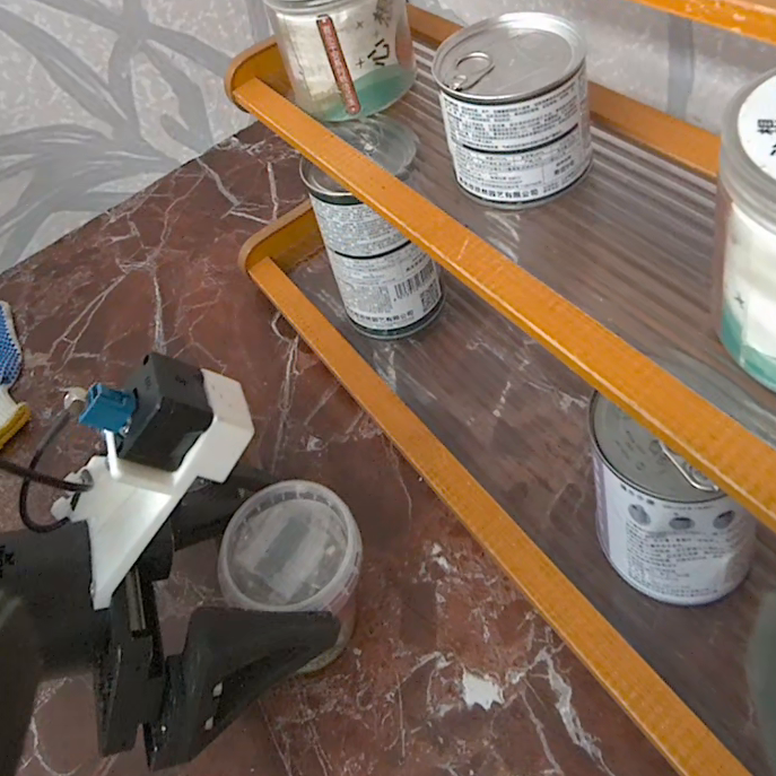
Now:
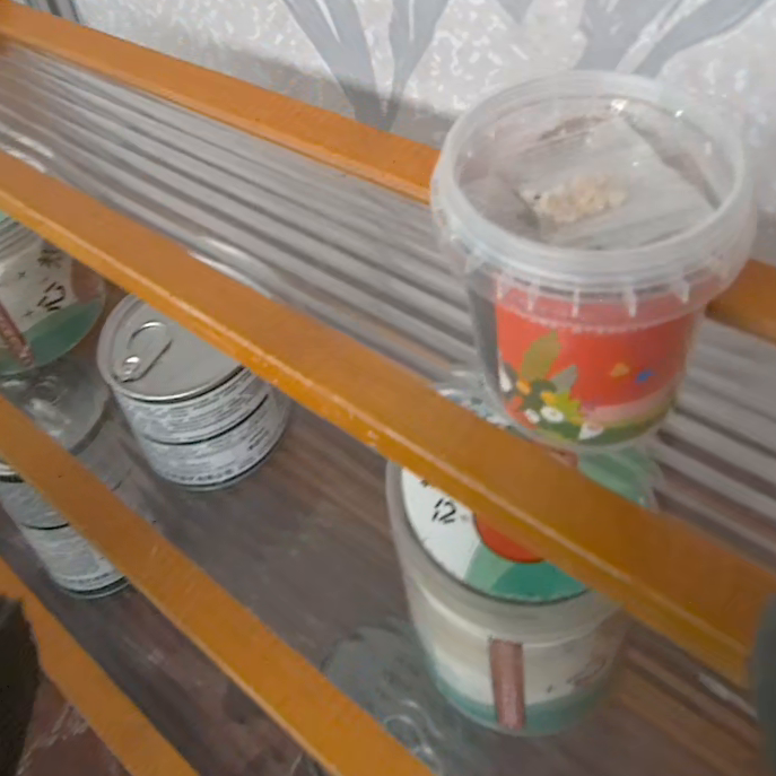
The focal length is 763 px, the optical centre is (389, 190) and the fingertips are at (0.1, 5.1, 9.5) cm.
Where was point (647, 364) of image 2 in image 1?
out of view
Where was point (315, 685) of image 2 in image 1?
[615, 345]
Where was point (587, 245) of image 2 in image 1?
out of view
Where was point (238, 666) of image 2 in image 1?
[544, 326]
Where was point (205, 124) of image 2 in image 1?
out of view
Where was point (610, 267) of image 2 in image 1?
out of view
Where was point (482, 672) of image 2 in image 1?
out of view
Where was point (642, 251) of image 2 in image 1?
out of view
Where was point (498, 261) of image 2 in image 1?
out of view
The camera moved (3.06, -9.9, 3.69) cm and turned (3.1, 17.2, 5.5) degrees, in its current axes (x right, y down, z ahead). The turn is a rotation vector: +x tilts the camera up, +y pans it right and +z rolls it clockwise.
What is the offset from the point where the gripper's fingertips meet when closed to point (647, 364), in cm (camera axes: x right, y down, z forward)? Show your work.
In image 1: out of view, so can't triangulate
Depth ≈ 16.8 cm
Right of the camera ≈ 5.7 cm
Down from the camera ≈ 3.6 cm
From the fingertips = (right, down, depth) − fingertips = (5.7, 3.6, 16.8) − (0.1, 5.1, 9.5) = (5.6, -1.5, 7.3) cm
Between the fingers? no
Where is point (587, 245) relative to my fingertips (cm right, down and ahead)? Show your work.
In image 1: out of view, so can't triangulate
Depth ≈ 15.2 cm
Right of the camera = (x − centre x) × depth / focal length = (587 − 389) × 15.2 / 763 = 3.9 cm
Down from the camera = (y − centre y) × depth / focal length = (245 − 190) × 15.2 / 763 = 1.1 cm
From the fingertips = (right, down, depth) − fingertips = (3.9, 1.1, 15.2) − (0.1, 5.1, 9.5) = (3.8, -4.0, 5.7) cm
Between the fingers? no
